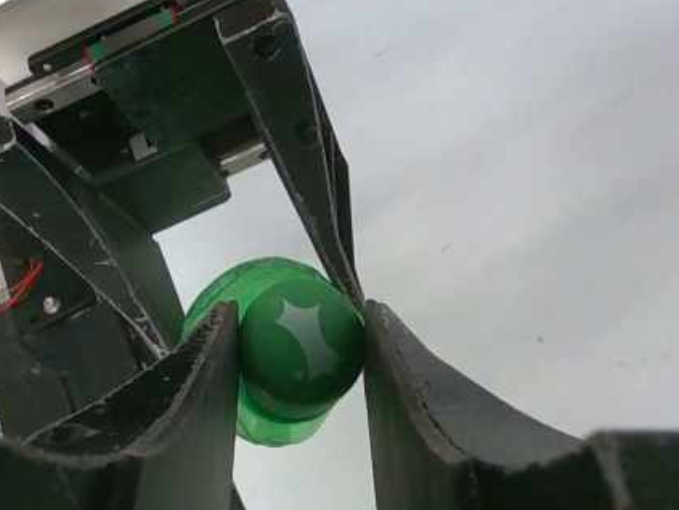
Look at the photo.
Is the camera closer to point (212, 58) than to point (15, 291)?
a: No b: Yes
b
At what distance from the camera does point (397, 121) appear?
a: 595 millimetres b: 915 millimetres
a
Can you tell me which is farther away, point (100, 366) or point (307, 167)?
a: point (100, 366) b: point (307, 167)
a
In this picture, how far from the camera is point (252, 486)?
a: 42 millimetres b: 90 millimetres
b
Find the distance between point (100, 366) and point (564, 169).
a: 238 millimetres b: 754 millimetres c: 424 millimetres d: 1342 millimetres
c
Tell me the distance between the camera and point (564, 169).
a: 350 millimetres b: 225 millimetres c: 544 millimetres d: 145 millimetres
c
